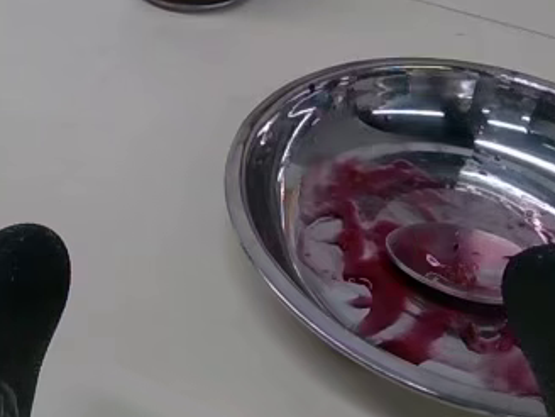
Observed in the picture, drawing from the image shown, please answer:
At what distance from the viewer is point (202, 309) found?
0.578 feet

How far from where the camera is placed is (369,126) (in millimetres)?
231

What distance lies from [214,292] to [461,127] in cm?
10.8

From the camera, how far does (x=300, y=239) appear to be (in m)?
0.189

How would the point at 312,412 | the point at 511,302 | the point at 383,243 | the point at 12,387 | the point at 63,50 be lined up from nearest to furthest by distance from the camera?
the point at 12,387
the point at 511,302
the point at 312,412
the point at 383,243
the point at 63,50

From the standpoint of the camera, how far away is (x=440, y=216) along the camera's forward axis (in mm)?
205

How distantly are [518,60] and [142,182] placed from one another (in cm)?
18.0

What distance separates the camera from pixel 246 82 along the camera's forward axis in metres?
0.262

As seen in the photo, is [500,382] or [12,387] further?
[500,382]

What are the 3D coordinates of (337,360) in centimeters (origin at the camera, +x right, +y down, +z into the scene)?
(1.5, 3.9, 16.9)

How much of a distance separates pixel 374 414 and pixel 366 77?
0.392ft

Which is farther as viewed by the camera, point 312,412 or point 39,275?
point 312,412

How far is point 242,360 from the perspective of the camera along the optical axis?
0.543 ft

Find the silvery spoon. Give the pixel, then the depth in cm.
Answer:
[454,258], 19.1 cm

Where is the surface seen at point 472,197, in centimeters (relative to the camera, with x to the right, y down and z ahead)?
(6.1, -0.3, 21.3)

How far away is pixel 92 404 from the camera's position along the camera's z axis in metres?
0.151

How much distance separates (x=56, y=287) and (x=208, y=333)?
81 mm

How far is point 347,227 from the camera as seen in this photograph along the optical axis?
19.7 centimetres
